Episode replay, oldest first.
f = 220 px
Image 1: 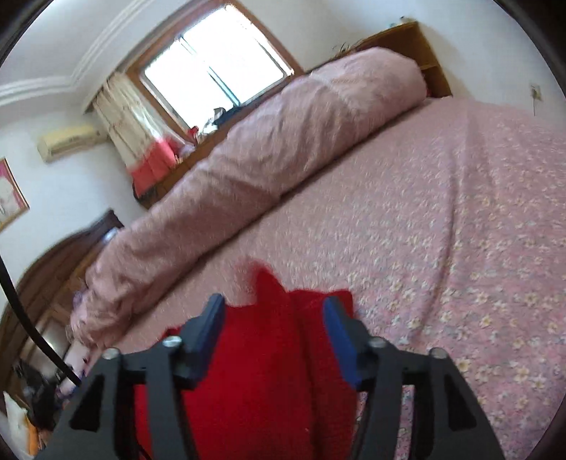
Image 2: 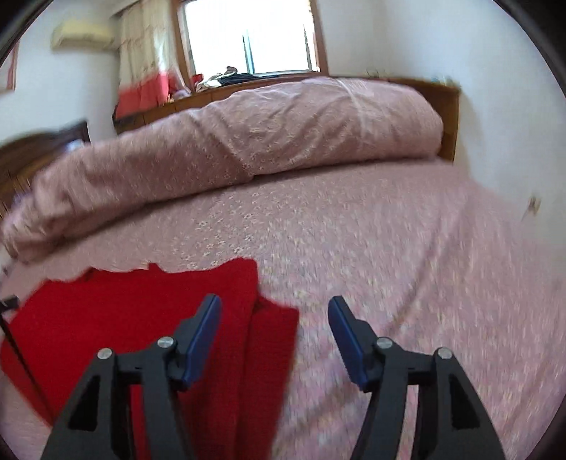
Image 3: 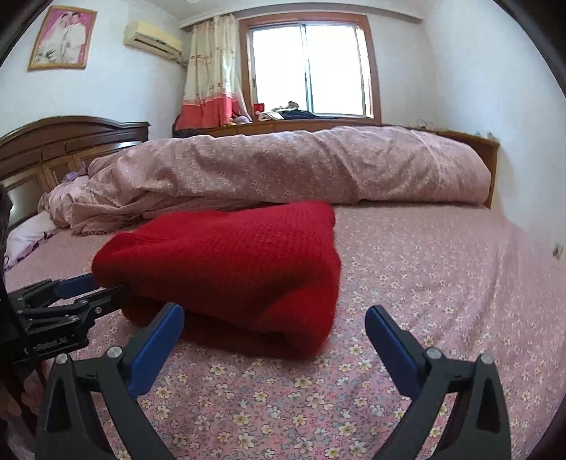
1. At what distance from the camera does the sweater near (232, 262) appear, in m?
0.147
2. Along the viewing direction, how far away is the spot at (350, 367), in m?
0.138
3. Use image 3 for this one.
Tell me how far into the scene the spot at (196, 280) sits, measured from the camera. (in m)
0.143
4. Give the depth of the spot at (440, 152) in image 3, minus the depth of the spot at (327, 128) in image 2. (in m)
0.105
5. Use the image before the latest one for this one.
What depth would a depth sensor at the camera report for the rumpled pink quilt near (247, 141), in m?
0.360
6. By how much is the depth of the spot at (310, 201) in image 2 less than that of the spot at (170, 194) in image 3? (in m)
0.101
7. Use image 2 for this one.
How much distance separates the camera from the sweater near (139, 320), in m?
0.166
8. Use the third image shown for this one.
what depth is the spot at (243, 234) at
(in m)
0.168
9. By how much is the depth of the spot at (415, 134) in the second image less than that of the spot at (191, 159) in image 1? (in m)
1.642
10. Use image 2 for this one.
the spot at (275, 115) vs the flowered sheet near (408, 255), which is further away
spot at (275, 115)
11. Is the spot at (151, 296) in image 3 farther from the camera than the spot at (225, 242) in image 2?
no
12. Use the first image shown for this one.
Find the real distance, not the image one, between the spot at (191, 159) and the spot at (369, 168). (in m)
2.118
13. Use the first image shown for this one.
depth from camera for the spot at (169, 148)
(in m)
2.082
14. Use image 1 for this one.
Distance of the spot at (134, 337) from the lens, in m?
0.425
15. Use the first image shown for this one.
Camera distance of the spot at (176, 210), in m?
0.409
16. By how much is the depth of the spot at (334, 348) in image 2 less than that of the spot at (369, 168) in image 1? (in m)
0.185
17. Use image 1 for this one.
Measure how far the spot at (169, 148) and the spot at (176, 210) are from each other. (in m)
2.156
